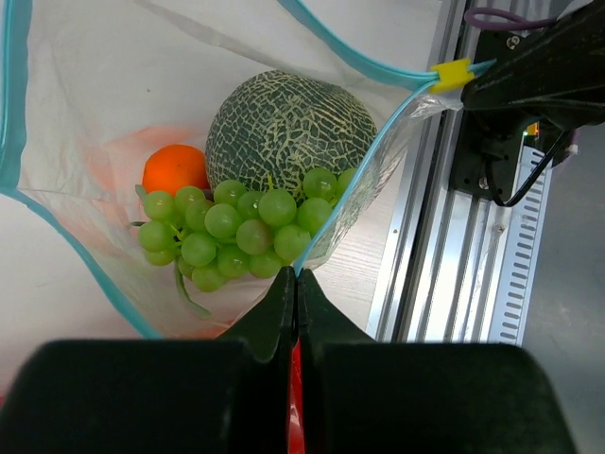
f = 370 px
[request] If the image were cropped to keep only x >= width / 2, would the orange seen at column 187, row 165 be cut out?
[reply] Yes
[request] If you reflected this image in a mirror held along its side edge, would the reflection show the melon seen at column 285, row 125 to the left or right of the orange seen at column 187, row 165?
[reply] Left
